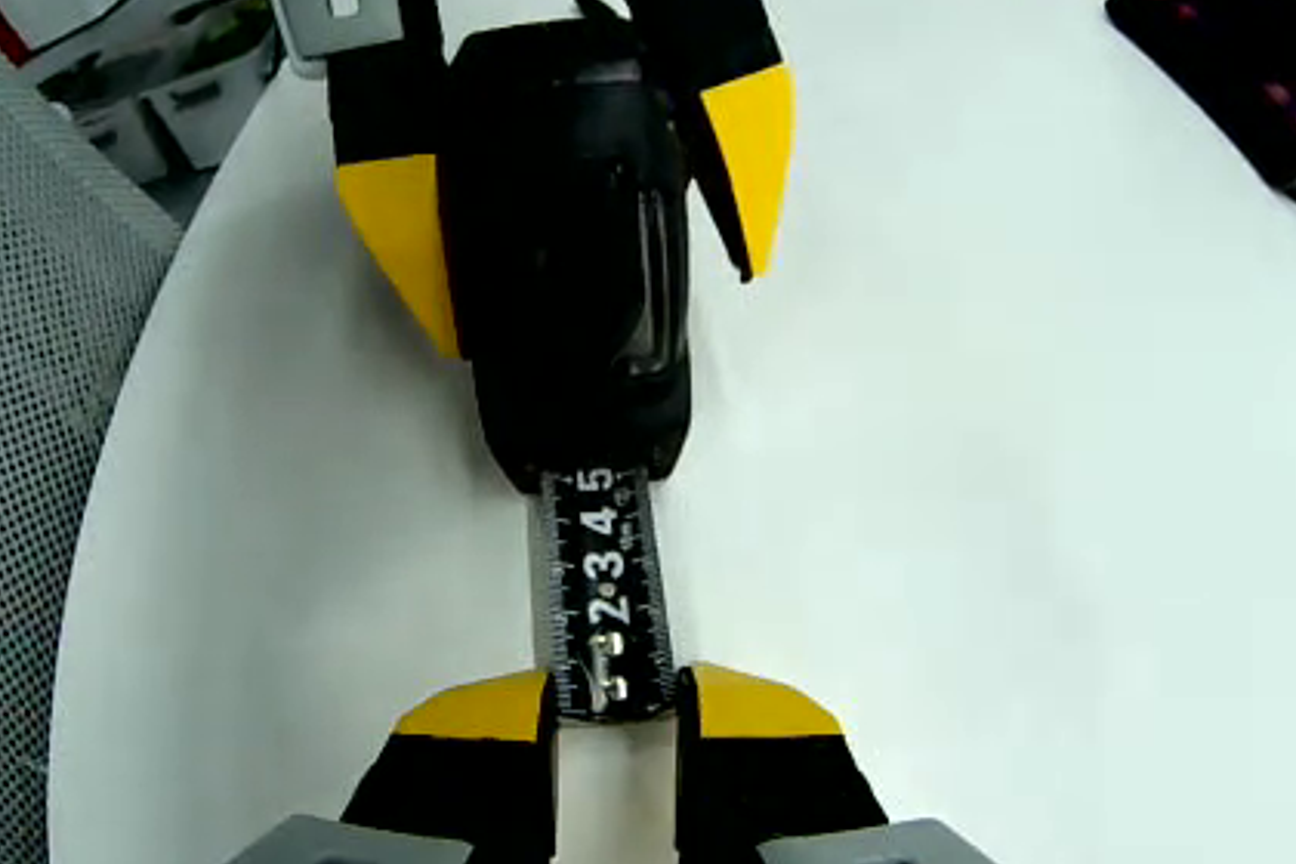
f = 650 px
Question: What would you say the width of the tape measure near (606, 649) is? Reply in plain English.
Answer: About 0.024 meters, judging by the image.

Question: depth from camera for the tape measure near (606, 649)
Reply in plain English.
Answer: Its depth is about 0.117 meters.

